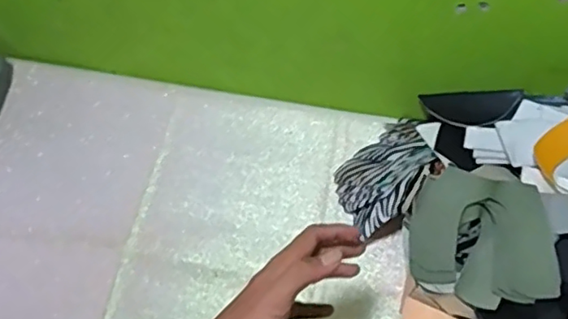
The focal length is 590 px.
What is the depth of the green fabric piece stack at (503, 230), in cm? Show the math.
Endpoints: (408, 238), (554, 238)
True size ≈ 16.7 cm
Size in pixels = 554 - 408 = 146 px
Distance = focal length * true size / size in pixels = 590 * 16.7 / 146 = 67.5 cm
